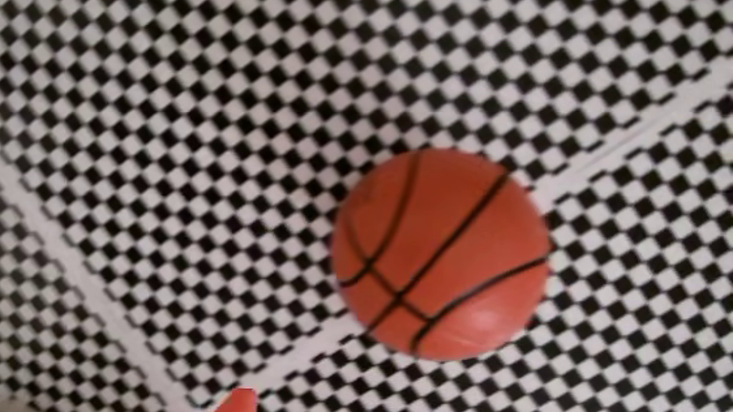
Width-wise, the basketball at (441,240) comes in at 2.3 in.
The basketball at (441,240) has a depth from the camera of 4.5 in.
